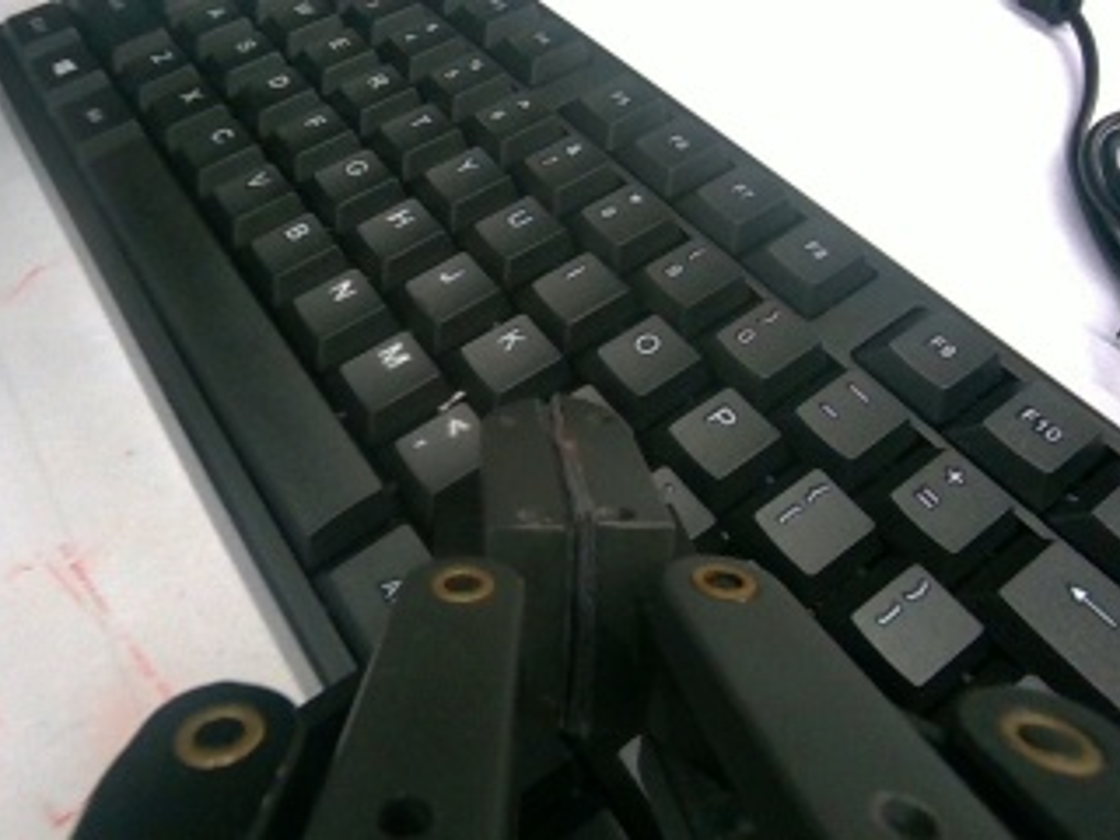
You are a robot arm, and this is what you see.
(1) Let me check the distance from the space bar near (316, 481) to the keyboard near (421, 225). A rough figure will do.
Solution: approximately 6 cm
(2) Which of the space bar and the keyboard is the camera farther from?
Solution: the keyboard
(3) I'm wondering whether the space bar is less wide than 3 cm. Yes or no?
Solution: yes
